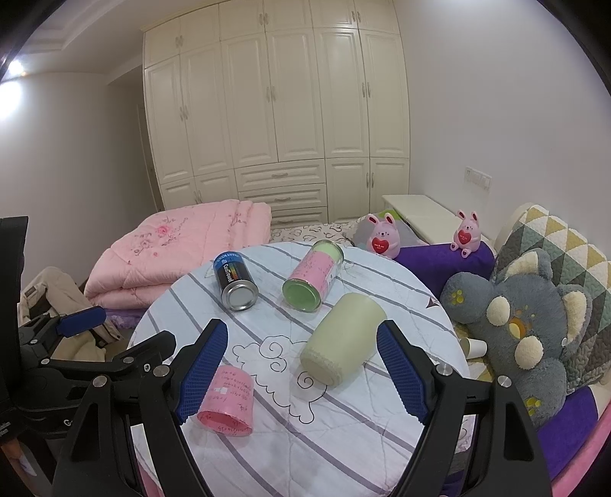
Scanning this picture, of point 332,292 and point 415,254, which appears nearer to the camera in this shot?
point 332,292

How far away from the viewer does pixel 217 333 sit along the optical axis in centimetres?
10.3

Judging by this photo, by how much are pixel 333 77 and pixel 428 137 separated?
35.92 inches

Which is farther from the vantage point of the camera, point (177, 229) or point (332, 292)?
point (177, 229)

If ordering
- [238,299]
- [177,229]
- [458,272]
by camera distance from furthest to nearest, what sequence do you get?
1. [177,229]
2. [458,272]
3. [238,299]

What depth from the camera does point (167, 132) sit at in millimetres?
1662

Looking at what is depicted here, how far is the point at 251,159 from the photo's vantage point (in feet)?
6.13

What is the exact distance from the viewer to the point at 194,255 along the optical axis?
95.4 cm

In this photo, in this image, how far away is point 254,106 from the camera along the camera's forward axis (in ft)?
5.32

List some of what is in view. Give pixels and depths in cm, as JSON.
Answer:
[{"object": "pale green cup", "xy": [344, 340], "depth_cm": 25.1}, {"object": "wardrobe", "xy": [275, 115], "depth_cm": 167.6}, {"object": "pink cup", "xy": [229, 398], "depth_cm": 19.9}]

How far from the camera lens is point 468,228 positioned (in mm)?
696

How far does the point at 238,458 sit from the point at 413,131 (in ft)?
7.37

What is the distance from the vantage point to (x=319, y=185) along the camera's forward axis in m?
2.00

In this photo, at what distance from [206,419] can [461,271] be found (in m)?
0.85

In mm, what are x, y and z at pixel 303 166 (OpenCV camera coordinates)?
(18, -822, 1918)

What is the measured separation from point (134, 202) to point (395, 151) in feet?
10.92

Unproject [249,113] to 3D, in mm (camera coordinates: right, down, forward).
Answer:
(-433, -1243, 1653)

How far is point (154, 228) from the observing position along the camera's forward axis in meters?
1.23
